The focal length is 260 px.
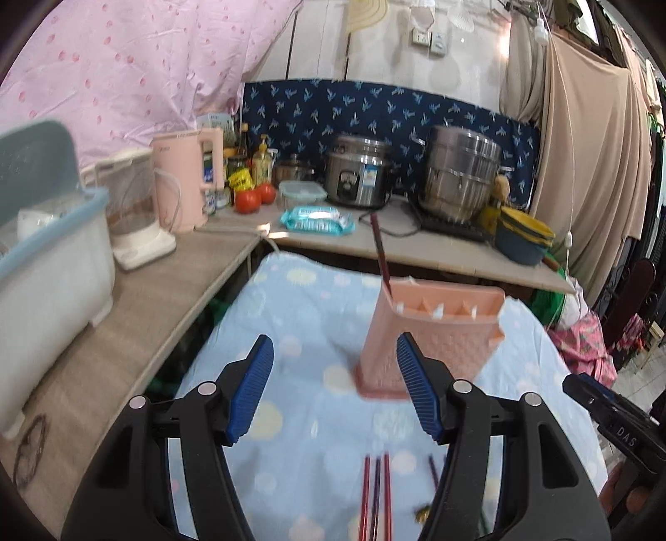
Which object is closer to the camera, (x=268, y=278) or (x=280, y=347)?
(x=280, y=347)

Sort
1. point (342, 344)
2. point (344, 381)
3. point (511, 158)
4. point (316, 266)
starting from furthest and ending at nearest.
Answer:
point (511, 158), point (316, 266), point (342, 344), point (344, 381)

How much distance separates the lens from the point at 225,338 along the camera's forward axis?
1.147ft

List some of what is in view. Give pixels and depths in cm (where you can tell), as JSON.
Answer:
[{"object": "wooden counter", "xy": [137, 308], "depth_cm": 31.0}, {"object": "blue spotted cloth", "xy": [300, 316], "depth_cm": 41.6}, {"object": "white bin", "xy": [46, 258]}, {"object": "pink perforated utensil basket", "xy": [433, 333], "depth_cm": 24.4}, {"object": "dark red chopstick", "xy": [381, 256]}]

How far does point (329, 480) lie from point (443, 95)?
1.286 meters

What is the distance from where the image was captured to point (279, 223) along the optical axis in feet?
2.362

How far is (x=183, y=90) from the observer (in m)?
0.588

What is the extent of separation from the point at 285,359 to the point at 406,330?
17.8cm

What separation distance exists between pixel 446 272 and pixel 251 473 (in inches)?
25.80

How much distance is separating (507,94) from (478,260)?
98.1 centimetres

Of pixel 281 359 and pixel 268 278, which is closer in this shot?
pixel 281 359

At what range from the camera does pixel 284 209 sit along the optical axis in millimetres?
806

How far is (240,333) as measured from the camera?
36.4 centimetres

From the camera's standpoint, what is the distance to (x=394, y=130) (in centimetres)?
98.2

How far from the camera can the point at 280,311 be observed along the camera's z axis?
420mm

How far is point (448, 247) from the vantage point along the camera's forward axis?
733 mm

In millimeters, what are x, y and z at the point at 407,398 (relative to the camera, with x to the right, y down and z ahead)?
(98, 171, 302)

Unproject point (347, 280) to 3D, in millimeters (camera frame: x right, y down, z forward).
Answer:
(28, 21, 533)
